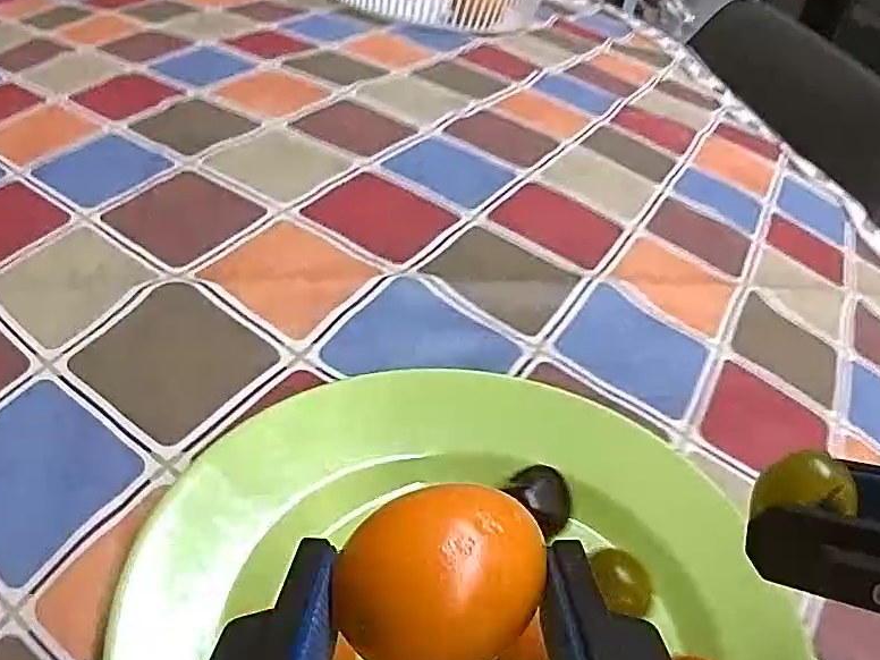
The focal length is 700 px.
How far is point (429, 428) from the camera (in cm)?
25.0
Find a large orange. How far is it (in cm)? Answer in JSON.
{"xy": [437, 581], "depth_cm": 10.5}
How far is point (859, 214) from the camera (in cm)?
52.9
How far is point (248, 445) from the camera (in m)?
0.22
